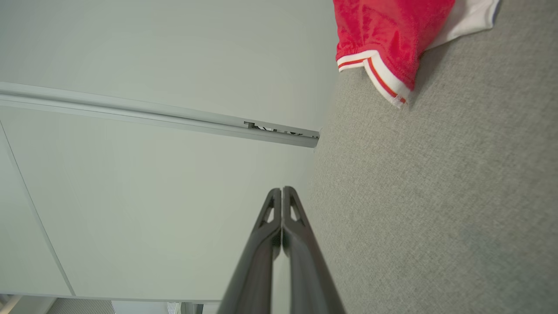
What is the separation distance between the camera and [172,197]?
2.207ft

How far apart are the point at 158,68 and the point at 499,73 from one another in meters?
0.613

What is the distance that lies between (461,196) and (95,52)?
71.5 cm

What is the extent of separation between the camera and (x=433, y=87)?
17.8 centimetres

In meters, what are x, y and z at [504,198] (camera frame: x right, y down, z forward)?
(0.128, 0.014, 0.116)

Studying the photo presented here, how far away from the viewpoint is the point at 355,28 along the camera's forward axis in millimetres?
224

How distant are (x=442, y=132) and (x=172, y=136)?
604 millimetres

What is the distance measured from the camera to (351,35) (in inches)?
8.99

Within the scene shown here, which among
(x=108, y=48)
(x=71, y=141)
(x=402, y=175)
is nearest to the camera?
(x=402, y=175)

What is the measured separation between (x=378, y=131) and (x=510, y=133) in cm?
13.0

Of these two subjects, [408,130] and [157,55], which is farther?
[157,55]

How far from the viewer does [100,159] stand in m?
0.597

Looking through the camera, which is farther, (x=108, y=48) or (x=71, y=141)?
(x=71, y=141)

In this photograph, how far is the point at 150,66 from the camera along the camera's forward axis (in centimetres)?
51.5

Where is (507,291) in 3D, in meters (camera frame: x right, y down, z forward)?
(0.122, 0.062, 0.107)

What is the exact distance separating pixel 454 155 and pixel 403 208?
0.198 ft

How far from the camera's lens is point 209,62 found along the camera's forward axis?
52.3 centimetres

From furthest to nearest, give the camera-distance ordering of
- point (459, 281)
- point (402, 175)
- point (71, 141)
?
point (71, 141)
point (402, 175)
point (459, 281)

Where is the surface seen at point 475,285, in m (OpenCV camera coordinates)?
(0.118, 0.067, 0.123)

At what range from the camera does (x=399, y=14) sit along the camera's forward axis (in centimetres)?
15.9

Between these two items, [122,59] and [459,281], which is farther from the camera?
[122,59]

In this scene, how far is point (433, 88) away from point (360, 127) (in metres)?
0.109

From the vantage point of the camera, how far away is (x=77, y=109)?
53.3 centimetres
